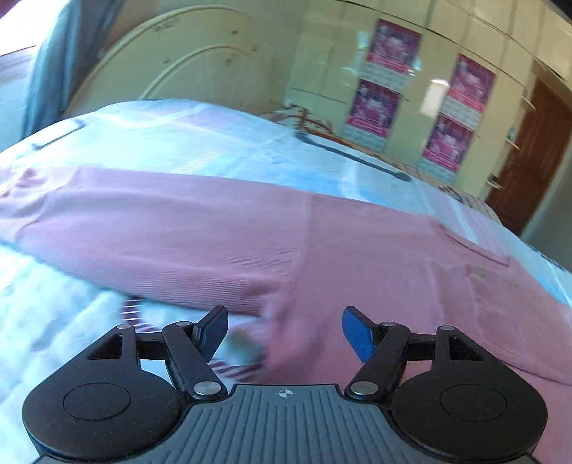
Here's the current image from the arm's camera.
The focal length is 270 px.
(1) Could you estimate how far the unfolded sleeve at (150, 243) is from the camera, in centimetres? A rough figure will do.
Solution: 17
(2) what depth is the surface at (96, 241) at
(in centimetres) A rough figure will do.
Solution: 15
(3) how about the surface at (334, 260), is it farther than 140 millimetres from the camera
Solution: Yes.
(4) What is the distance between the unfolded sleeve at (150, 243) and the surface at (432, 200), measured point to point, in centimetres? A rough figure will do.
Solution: 40
